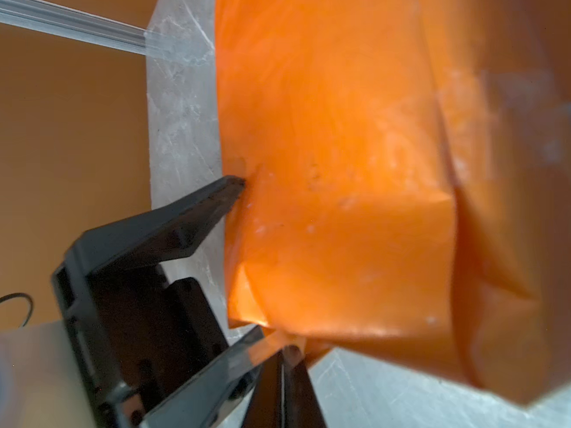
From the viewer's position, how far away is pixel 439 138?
60 millimetres

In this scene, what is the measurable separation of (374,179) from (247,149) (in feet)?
0.255

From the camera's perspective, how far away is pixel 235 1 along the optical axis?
0.448 feet

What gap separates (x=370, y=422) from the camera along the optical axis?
0.622 ft

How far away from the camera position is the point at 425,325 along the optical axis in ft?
0.206

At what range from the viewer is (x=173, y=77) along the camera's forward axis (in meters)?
0.496

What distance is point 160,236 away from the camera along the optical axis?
0.144 m

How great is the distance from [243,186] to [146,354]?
0.086 m

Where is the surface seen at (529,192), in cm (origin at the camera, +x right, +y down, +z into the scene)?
(4.6, -0.4, 5.6)

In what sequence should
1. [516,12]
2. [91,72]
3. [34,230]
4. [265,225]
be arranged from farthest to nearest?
[91,72]
[34,230]
[265,225]
[516,12]

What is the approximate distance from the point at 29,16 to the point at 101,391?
2.585 ft

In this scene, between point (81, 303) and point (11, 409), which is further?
point (81, 303)

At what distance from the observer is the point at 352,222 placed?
8.1cm

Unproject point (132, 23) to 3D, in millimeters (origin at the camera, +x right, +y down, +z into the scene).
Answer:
(-365, -425, 667)

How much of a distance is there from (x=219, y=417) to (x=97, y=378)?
0.056m

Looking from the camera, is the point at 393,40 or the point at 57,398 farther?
the point at 57,398

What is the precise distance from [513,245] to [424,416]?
14.3 cm

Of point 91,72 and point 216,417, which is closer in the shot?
point 216,417

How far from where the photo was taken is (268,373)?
82mm

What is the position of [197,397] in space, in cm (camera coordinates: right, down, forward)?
(-3.6, 6.9, 12.2)

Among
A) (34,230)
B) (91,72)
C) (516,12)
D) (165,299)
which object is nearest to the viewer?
(516,12)

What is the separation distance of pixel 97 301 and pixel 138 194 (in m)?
0.620

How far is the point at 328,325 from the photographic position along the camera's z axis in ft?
0.277
